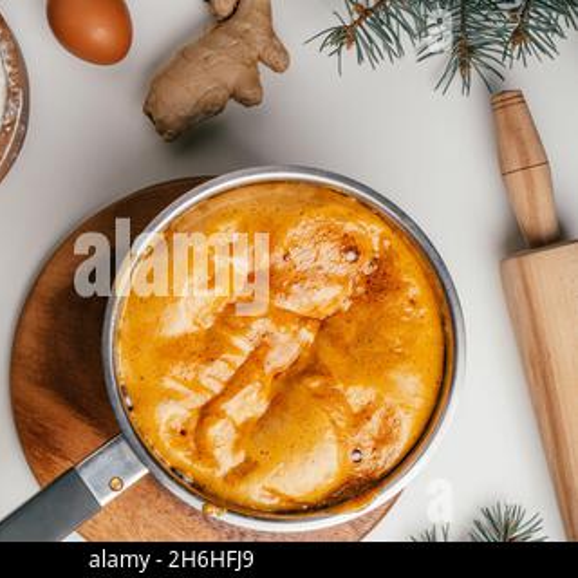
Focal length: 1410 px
**Question:** Planning a pinch grasp: is the caramel colored batter at x=289, y=356 narrower than the 20 cm finger gap?
**Answer:** Yes.

